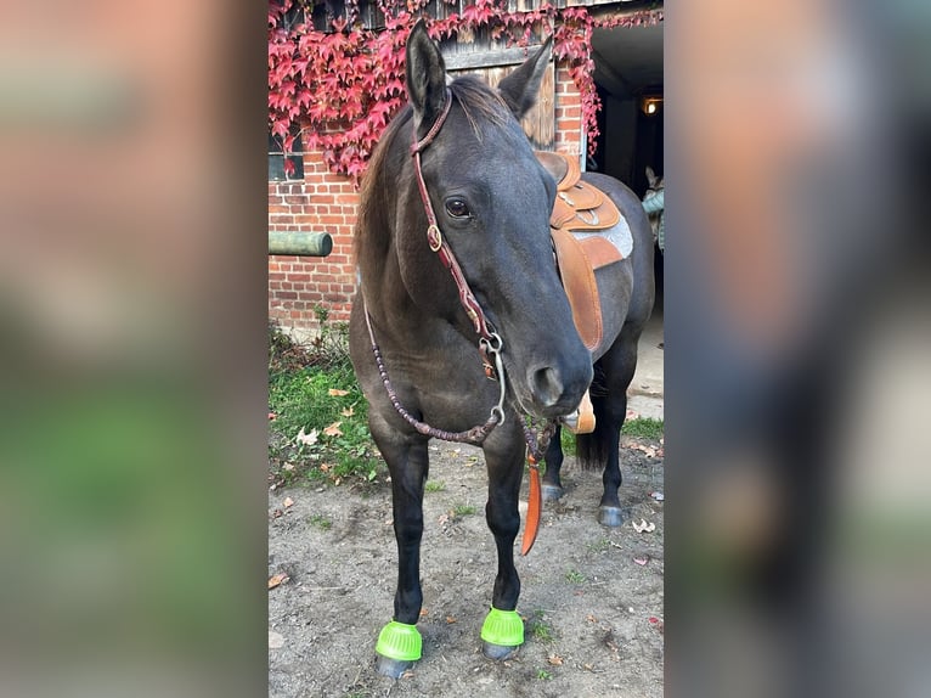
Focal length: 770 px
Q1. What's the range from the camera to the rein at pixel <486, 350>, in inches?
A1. The rein at pixel <486, 350> sits about 69.4 inches away.

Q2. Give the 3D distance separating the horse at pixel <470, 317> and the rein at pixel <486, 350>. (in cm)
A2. Around 8.7 centimetres.

